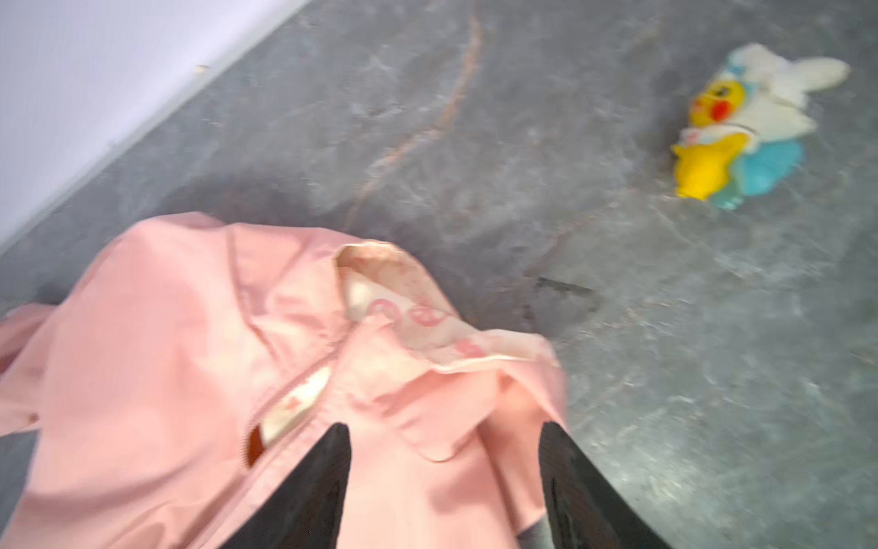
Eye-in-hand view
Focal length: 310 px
To drag a cursor across this photo from the jacket at [190, 356] to the small duck toy at [741, 128], which way would you move the mouse, right or left? Format: JSON
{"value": "right"}
If the small duck toy at [741, 128] and the jacket at [190, 356] swapped places, which one would move rightward in the picture, the small duck toy at [741, 128] or the jacket at [190, 356]? Format: JSON
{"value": "the jacket"}
